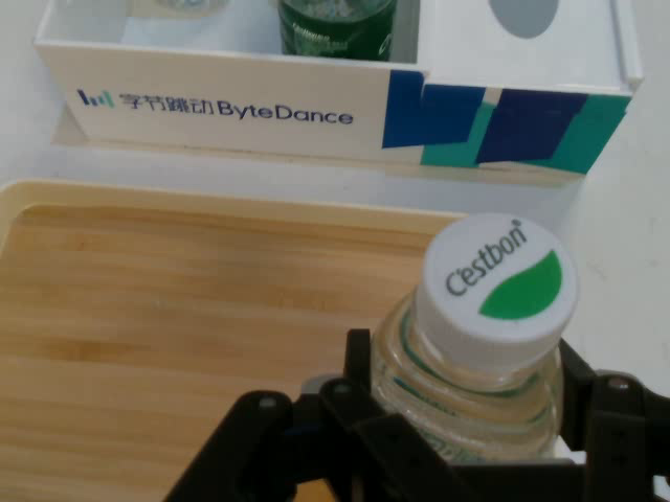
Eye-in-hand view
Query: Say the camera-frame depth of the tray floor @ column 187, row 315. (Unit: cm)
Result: 33.1 cm
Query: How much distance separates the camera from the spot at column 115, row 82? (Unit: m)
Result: 0.332 m
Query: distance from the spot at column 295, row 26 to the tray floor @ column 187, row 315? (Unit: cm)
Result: 15.5 cm
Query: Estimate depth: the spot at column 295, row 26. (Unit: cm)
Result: 30.4 cm
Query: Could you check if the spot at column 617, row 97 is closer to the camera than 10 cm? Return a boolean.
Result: False
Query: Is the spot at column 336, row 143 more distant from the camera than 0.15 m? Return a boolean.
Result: True
